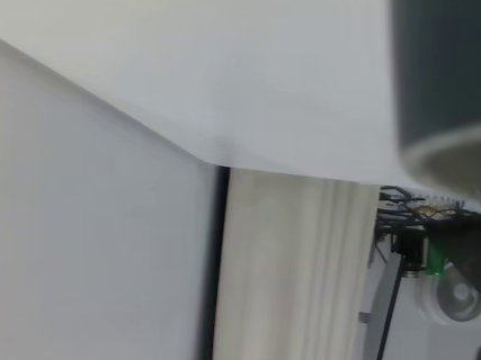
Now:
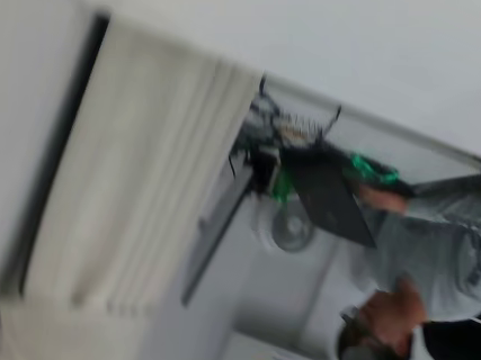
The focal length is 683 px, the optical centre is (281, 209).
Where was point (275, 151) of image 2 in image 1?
[419, 227]
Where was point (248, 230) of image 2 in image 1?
[414, 307]
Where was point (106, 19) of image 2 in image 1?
[227, 167]
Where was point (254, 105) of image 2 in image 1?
[384, 194]
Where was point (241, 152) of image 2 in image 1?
[386, 235]
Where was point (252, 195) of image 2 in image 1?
[409, 275]
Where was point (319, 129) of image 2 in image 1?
[455, 202]
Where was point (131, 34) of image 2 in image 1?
[251, 177]
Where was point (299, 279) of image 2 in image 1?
out of view
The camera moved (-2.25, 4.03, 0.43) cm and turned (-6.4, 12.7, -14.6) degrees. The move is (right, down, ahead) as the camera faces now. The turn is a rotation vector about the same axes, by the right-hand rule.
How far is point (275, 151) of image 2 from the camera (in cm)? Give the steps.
Same point in image 1: (419, 227)
Lens distortion: small
With the camera's turn undone = (419, 227) rotated by (6.4, -12.7, 14.6) degrees = (268, 166)
Shift in y = 166 − 151 = 15 px
Pixels from centre = 166 − 209 = -43 px
Depth = (focal length × move down − pixels from centre × move ahead) / shift = (683 × 4.03 − (-43) × 0.43) / 15 = (2752.49 − (-18.49)) / 15 = 2770.98 / 15 = 184.7 cm
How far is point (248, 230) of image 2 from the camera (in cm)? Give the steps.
Same point in image 1: (414, 307)
Lens distortion: small
With the camera's turn undone = (414, 307) rotated by (6.4, -12.7, 14.6) degrees = (243, 240)
Shift in y = 240 − 230 = 10 px
Pixels from centre = 240 − 209 = 31 px
Depth = (focal length × move down − pixels from centre × move ahead) / shift = (683 × 4.03 − 31 × 0.43) / 10 = (2752.49 − 13.33) / 10 = 2739.16 / 10 = 273.9 cm
